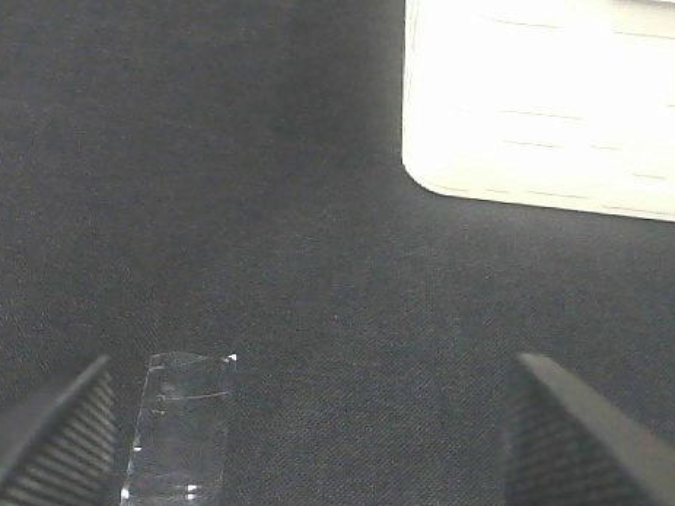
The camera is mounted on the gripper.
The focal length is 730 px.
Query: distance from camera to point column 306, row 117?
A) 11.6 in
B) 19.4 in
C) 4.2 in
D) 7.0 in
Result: B
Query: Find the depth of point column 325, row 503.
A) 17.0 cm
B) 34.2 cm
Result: B
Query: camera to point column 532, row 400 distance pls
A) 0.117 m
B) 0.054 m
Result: A
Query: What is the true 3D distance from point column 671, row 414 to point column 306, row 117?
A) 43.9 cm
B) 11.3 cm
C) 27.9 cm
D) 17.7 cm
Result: C
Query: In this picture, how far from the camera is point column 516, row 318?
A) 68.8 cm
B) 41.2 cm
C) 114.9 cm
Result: B
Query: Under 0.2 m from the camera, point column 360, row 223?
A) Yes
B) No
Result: B
